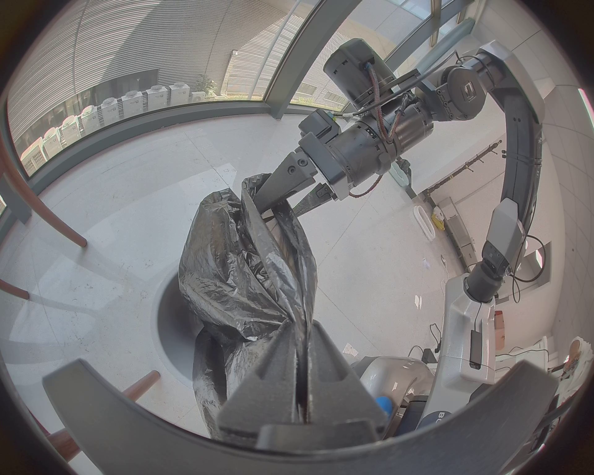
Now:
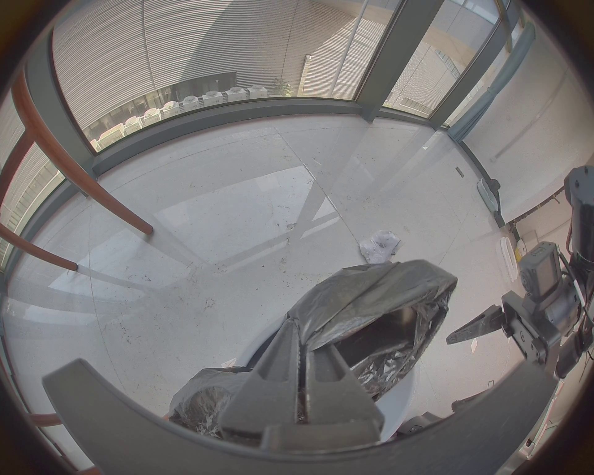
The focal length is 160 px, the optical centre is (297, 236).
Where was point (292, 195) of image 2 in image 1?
[202, 193]
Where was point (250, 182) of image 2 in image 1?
[166, 187]
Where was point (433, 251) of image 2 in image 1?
[337, 224]
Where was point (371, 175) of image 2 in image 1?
[275, 168]
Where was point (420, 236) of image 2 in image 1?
[323, 213]
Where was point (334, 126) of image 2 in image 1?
[243, 127]
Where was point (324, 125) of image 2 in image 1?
[234, 127]
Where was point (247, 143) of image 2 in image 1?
[162, 151]
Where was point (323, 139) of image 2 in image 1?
[231, 140]
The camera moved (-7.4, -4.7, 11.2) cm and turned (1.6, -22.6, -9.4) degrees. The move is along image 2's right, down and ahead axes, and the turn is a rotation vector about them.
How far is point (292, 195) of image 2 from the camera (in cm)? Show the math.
Match in image 1: (202, 193)
Lens distortion: too large to triangulate
Depth by eye ≈ 48.5 cm
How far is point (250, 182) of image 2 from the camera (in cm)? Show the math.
Match in image 1: (166, 187)
Lens distortion: too large to triangulate
Depth by eye ≈ 47.1 cm
